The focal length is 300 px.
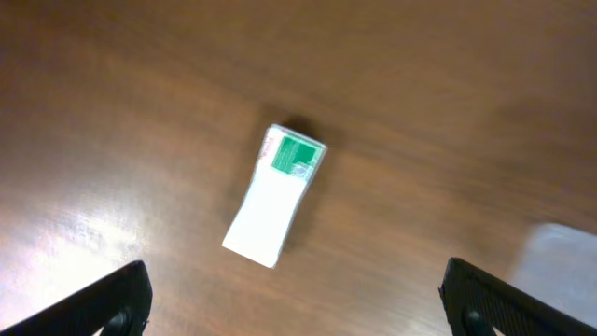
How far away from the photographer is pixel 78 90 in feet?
1.02

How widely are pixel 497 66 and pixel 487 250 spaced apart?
172mm

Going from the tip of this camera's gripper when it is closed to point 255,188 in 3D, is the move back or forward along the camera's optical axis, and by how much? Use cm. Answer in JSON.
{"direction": "forward", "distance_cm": 17.3}

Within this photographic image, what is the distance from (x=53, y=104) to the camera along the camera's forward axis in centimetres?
31.4

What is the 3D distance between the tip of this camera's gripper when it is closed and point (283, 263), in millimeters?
221

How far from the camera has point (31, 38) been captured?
310mm

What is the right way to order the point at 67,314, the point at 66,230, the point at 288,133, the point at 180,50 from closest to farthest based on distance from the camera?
the point at 67,314, the point at 288,133, the point at 180,50, the point at 66,230

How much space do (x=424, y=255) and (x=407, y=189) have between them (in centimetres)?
6.7

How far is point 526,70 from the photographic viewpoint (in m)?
0.27

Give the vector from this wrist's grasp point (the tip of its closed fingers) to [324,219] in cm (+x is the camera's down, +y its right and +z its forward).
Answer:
(1.6, 2.4, 20.4)

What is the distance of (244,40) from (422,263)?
27.7 centimetres

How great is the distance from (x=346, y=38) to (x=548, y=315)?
0.27 m

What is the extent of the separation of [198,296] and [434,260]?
0.24 m

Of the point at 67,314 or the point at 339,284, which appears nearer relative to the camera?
the point at 67,314

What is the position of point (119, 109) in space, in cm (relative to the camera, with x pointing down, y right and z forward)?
(-6.1, -18.5, 30.8)

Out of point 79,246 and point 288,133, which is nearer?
point 288,133

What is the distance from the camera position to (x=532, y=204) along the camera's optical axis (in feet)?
0.92

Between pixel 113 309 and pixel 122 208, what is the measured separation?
0.913 feet

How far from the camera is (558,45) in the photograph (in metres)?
0.27

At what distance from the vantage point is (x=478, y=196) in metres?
0.28

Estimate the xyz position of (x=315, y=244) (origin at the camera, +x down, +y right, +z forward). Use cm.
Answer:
(7.5, 1.5, 30.2)

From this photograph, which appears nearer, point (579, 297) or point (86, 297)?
point (86, 297)

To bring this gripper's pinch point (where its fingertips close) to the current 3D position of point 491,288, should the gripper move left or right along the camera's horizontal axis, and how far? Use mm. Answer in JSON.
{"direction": "right", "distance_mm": 47}

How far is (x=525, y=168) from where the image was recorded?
27.8 cm

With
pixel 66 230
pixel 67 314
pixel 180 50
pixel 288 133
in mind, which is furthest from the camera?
pixel 66 230

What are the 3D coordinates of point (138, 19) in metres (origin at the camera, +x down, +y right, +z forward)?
(-0.149, -0.161, 0.299)

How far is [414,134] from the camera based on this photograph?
28.5cm
